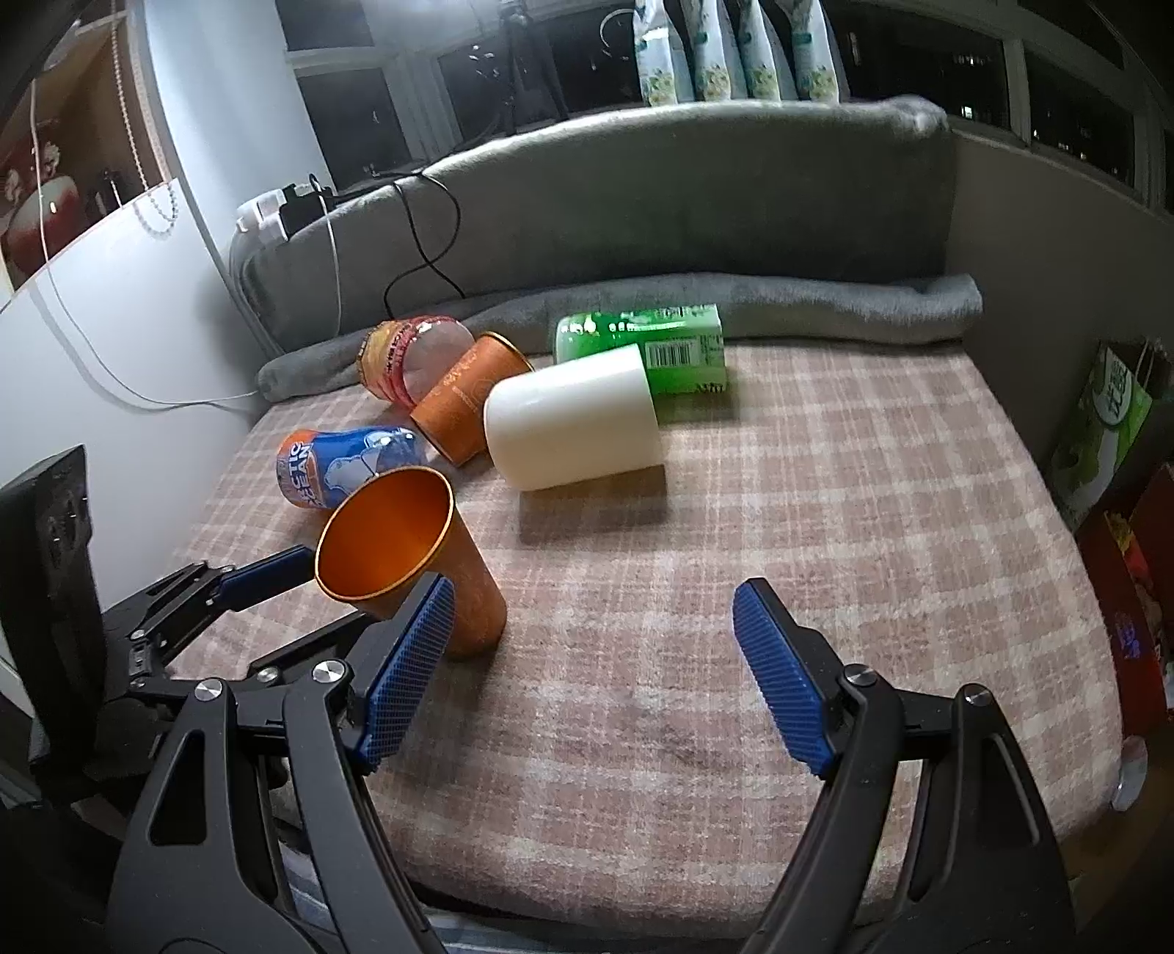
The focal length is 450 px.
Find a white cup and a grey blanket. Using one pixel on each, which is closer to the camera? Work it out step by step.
White cup: at (580, 419), depth ≈ 24.0 cm
Grey blanket: at (919, 312), depth ≈ 27.6 cm
Depths: 24.0 < 27.6
Closer: white cup
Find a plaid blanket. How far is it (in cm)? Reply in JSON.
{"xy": [605, 770], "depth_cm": 16.0}
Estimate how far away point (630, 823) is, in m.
0.140
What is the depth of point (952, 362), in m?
0.273
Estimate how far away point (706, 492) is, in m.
0.258
